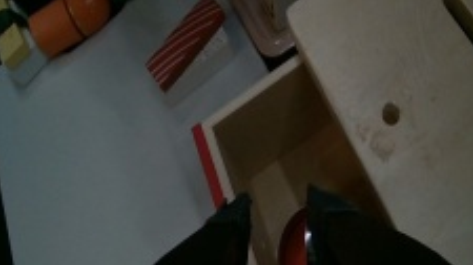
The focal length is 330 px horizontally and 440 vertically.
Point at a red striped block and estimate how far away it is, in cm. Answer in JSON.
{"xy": [207, 15], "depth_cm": 30.4}
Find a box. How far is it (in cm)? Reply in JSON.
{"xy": [280, 137], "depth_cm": 25.3}
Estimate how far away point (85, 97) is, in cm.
35.1
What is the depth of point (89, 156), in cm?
32.7
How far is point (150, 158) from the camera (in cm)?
31.1
